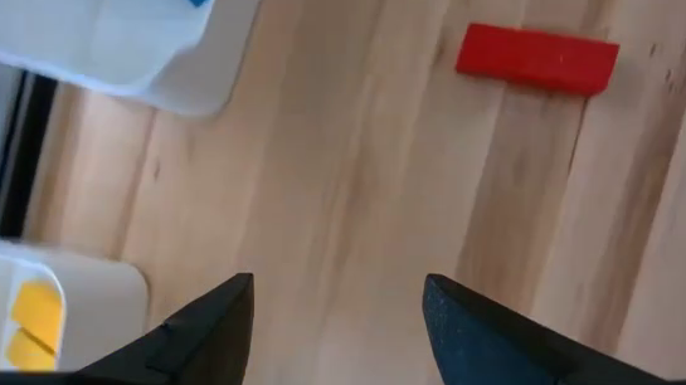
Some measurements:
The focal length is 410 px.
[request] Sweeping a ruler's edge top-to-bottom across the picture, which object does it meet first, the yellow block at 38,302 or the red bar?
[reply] The red bar
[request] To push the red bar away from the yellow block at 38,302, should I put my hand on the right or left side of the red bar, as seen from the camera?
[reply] Left
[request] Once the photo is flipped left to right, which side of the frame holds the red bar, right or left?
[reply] Left
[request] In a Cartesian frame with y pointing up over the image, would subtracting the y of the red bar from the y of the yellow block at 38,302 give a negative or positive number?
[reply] Negative
